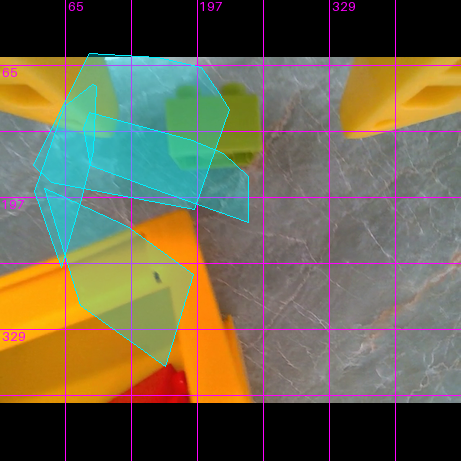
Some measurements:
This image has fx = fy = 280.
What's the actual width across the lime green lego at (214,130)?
1.2 in
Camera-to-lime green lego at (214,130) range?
3.7 in
